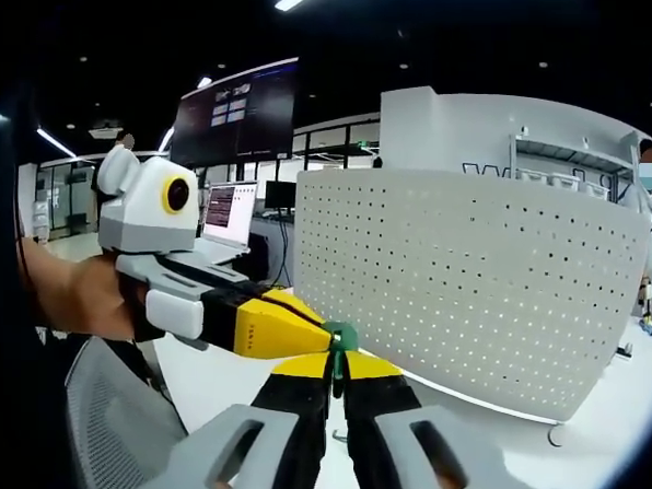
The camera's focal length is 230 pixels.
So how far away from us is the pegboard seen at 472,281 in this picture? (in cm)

28.7

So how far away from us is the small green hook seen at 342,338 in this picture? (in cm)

12.0

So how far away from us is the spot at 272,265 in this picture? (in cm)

266.4

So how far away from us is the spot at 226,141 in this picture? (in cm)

67.8

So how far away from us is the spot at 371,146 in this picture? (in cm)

368.1

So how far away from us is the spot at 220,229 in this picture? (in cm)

84.9

